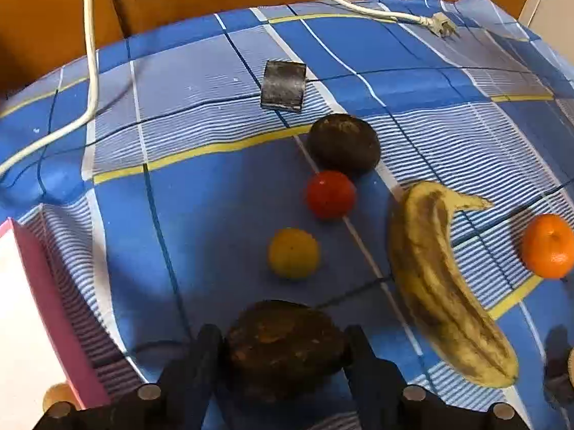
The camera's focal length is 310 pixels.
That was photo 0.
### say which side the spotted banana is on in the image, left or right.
right

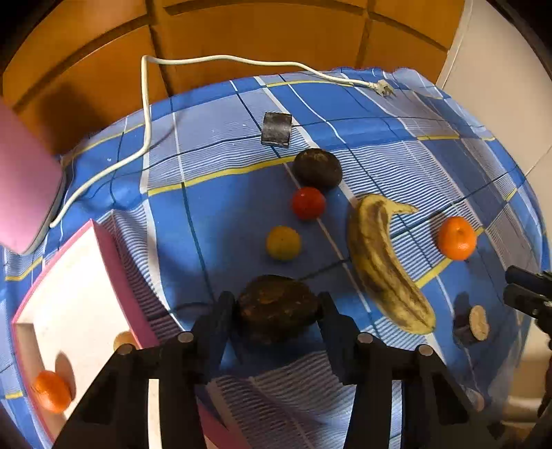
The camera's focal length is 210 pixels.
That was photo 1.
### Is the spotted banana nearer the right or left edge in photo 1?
right

